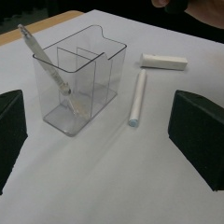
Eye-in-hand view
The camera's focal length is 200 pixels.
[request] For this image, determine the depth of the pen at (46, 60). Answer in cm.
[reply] About 22.2 cm
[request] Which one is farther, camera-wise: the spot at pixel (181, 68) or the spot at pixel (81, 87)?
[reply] The spot at pixel (181, 68)
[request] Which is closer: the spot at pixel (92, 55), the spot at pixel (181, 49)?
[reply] The spot at pixel (92, 55)
